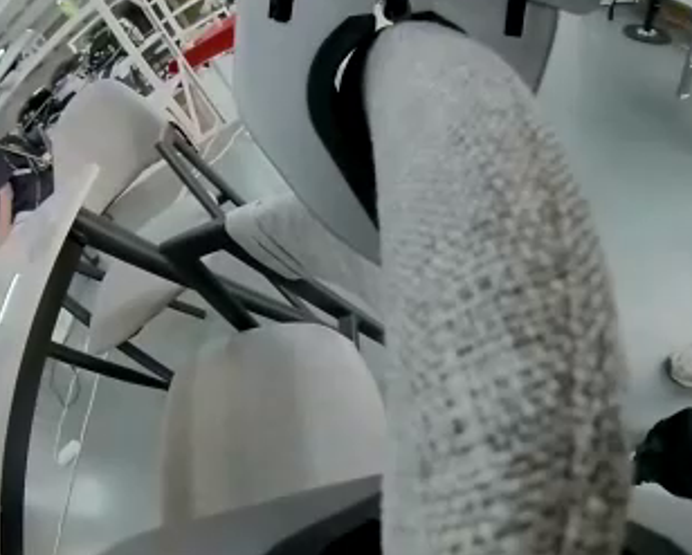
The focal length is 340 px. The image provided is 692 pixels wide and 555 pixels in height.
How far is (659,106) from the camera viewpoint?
0.980 metres

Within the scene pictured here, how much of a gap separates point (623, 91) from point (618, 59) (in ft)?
1.204

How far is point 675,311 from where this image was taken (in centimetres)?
62.7

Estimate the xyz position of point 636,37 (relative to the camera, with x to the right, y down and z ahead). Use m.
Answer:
(1.572, -1.528, 1.288)

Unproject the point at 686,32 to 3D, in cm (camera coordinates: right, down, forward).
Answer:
(195.7, -168.1, 116.8)

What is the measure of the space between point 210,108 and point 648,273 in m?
3.253

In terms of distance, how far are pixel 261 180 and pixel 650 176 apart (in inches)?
69.01

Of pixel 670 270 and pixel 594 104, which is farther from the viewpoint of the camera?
pixel 594 104

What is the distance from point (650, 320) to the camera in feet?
2.154

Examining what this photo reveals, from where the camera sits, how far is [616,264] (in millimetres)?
782

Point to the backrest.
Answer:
[497,385]

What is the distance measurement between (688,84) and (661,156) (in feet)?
1.743

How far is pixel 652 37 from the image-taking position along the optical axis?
4.052ft

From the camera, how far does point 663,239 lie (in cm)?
73.3

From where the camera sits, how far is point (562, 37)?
1.548 metres

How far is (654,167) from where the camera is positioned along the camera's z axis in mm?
859

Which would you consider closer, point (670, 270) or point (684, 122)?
point (670, 270)
